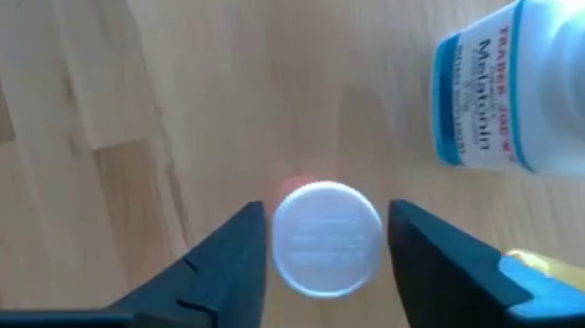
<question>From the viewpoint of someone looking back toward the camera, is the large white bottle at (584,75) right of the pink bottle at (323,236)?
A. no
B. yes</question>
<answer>A</answer>
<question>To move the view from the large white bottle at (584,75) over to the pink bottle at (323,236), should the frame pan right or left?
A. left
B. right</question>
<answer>A</answer>
